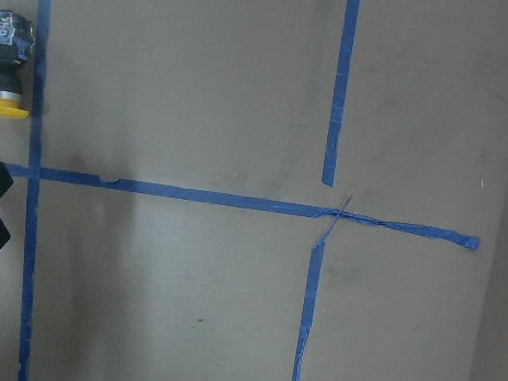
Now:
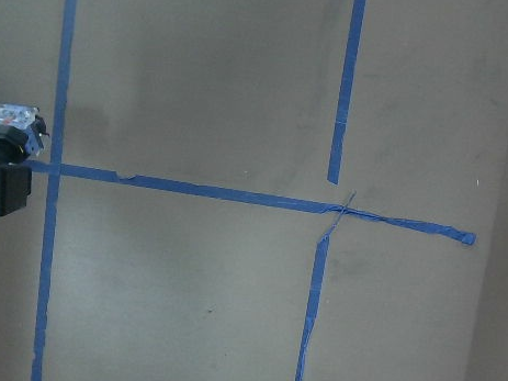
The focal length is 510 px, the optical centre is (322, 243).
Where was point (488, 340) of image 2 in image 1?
[492, 349]
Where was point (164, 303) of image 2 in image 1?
[152, 312]
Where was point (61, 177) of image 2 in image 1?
[41, 181]
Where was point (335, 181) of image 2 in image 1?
[330, 183]
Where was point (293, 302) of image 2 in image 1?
[287, 310]
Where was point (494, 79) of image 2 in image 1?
[500, 72]
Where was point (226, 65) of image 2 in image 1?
[212, 60]
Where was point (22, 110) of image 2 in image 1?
moved
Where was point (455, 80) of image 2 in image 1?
[459, 74]
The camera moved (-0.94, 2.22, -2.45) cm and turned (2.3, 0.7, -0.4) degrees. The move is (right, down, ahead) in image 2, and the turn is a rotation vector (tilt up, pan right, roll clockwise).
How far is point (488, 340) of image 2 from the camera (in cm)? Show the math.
Same point in image 1: (492, 349)
Lens distortion: small
Corrected for the turn = (492, 349) rotated by (-2.3, -0.7, 0.4) degrees = (486, 371)
Disparity in y = 371 - 340 = 31 px
Pixels from centre = 371 - 243 = 128 px
Depth = (focal length · move down - pixels from centre · move ahead) / disparity = (510 · 2.22 - 128 · (-2.45)) / 31 = (1132.2 - (-313.6)) / 31 = 1445.8 / 31 = 46.6 cm
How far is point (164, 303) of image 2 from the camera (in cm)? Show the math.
Same point in image 1: (152, 312)
Lens distortion: small
Corrected for the turn = (152, 312) rotated by (-2.3, -0.7, 0.4) degrees = (143, 332)
Disparity in y = 332 - 303 = 29 px
Pixels from centre = 332 - 243 = 89 px
Depth = (focal length · move down - pixels from centre · move ahead) / disparity = (510 · 2.22 - 89 · (-2.45)) / 29 = (1132.2 - (-218.05)) / 29 = 1350.25 / 29 = 46.6 cm
